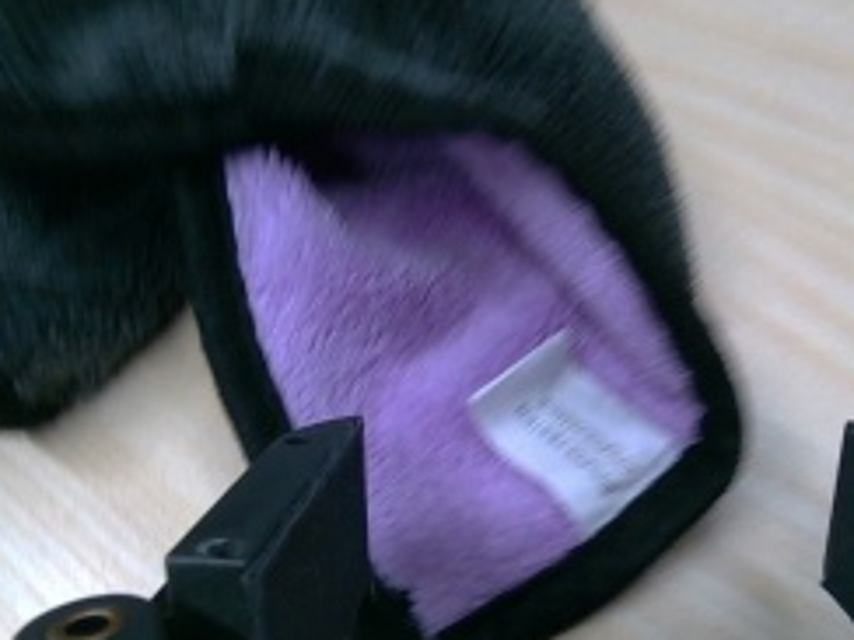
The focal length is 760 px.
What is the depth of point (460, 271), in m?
0.139
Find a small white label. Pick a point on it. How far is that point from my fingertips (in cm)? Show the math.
Where the fingertips would meet: at (583, 470), depth ~ 11.2 cm
Small white label: at (558, 424), depth ~ 12.9 cm
Forward = object depth - fingertip depth = 12.9 - 11.2 = 1.7 cm
Right of the fingertips ~ -0.3 cm
Down from the fingertips ~ -0.7 cm
Straight-line distance = sqrt(forward**2 + right**2 + down**2) = sqrt(1.7**2 + (-0.3)**2 + (-0.7)**2) = 1.9 cm
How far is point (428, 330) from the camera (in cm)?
13.5
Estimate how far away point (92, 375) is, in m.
0.137
